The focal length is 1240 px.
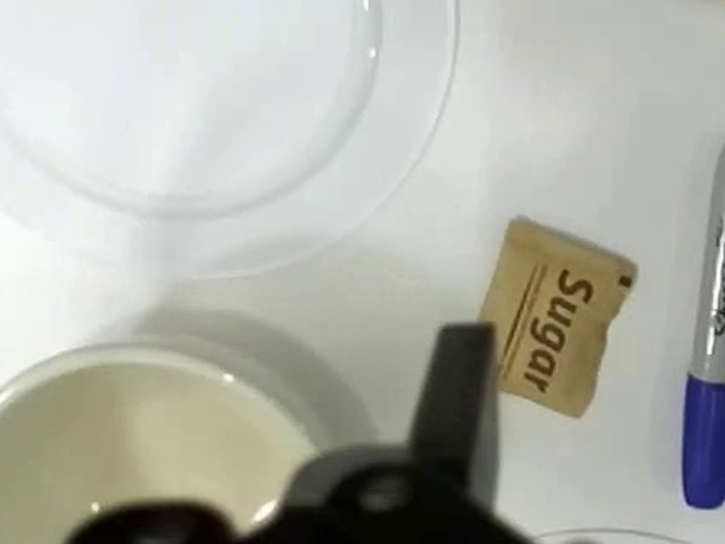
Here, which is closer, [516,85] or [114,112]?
[516,85]

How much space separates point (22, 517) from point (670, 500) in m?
0.22

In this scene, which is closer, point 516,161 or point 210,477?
point 516,161

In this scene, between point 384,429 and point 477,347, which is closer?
point 477,347

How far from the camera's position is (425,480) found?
12.0 centimetres

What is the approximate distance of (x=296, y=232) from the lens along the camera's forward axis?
0.44 meters

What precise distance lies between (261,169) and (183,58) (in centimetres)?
4.4

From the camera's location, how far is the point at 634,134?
408 millimetres

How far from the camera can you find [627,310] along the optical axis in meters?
0.43

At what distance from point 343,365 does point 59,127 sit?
0.413 ft

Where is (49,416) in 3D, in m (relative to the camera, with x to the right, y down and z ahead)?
(-0.100, 0.047, 0.436)

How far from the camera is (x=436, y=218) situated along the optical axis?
432 millimetres

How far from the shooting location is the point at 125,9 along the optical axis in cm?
42.5

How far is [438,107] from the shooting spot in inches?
16.41

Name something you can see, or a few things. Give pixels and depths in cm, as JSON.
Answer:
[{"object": "bowl", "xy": [114, 440], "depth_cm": 46.6}]

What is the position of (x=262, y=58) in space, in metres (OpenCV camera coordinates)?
(-0.032, -0.071, 0.421)

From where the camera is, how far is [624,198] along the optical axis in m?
0.42

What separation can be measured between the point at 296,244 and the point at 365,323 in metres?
0.04
